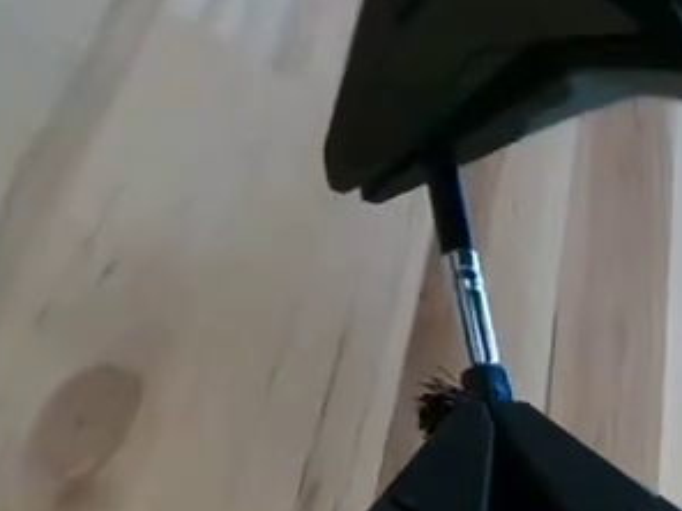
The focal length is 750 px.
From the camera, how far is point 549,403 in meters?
0.201

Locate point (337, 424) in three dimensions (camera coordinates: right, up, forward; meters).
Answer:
(0.000, -0.040, 0.176)

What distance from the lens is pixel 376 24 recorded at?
12.8 centimetres

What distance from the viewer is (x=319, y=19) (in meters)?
0.223

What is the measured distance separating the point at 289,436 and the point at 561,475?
0.102 meters

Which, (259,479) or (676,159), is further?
(676,159)

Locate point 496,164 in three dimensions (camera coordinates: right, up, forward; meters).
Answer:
(0.048, 0.028, 0.228)

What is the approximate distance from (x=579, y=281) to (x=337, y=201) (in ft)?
0.264

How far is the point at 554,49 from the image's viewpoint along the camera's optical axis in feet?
0.387

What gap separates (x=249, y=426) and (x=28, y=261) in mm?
58

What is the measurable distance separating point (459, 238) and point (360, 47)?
3.9cm

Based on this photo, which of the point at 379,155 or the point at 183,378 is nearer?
the point at 379,155

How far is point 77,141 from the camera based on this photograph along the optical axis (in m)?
0.179

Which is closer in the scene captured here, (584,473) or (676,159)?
(584,473)

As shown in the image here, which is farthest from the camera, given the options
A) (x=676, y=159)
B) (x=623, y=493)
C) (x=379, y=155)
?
(x=676, y=159)

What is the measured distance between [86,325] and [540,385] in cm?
11.8

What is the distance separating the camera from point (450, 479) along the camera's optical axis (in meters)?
0.075

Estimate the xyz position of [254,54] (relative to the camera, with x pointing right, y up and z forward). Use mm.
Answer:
(-22, 54, 208)

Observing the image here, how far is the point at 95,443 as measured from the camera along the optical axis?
0.509 ft

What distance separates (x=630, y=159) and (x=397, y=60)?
0.161m

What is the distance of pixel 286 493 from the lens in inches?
6.50

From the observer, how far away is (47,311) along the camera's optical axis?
162 millimetres

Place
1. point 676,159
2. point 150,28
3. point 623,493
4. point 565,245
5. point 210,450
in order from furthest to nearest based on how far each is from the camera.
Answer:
1. point 676,159
2. point 565,245
3. point 150,28
4. point 210,450
5. point 623,493
